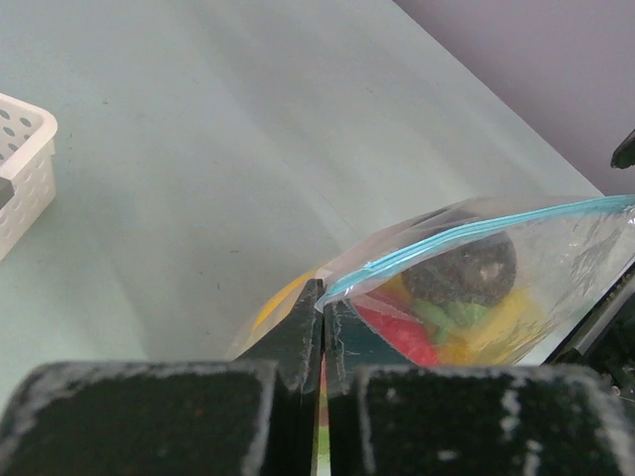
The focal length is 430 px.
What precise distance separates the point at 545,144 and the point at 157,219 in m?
0.595

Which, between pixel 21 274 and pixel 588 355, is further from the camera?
pixel 588 355

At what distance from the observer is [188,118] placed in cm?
45.5

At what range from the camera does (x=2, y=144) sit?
1.075 feet

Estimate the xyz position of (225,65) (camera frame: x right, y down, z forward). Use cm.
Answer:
(-11.2, -21.1, 52.5)

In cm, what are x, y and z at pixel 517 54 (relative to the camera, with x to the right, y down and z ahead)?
(34.6, -31.9, 72.4)

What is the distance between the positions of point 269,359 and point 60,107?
434mm

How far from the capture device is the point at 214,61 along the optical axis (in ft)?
1.717

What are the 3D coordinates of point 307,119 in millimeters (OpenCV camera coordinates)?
(-12, -143, 515)

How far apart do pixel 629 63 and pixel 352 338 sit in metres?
0.742

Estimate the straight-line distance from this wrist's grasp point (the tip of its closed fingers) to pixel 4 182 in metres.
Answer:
0.229

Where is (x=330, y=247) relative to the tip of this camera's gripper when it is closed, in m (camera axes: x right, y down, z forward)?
(0.010, -0.010, 0.265)

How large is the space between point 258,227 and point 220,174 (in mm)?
71

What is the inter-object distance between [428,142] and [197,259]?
1.152 feet

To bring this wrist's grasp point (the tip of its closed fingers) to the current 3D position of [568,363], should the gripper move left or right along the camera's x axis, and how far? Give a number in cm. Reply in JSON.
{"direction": "right", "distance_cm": 24.8}

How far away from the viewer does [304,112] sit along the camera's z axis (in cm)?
51.9

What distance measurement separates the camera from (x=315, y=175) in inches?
18.25

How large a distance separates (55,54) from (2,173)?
0.254 meters

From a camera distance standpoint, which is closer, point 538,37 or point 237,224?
point 237,224

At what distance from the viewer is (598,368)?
1.360 feet

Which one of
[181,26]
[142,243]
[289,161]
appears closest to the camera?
[142,243]

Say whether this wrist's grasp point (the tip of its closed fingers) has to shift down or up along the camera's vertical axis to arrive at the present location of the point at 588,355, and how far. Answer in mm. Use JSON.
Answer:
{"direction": "down", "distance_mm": 101}

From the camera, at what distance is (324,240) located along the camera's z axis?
417mm

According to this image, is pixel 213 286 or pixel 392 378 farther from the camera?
pixel 213 286

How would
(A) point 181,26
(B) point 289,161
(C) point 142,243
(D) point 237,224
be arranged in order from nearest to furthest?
(C) point 142,243, (D) point 237,224, (B) point 289,161, (A) point 181,26

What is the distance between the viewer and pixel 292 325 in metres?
0.100

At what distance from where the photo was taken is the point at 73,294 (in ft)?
1.041
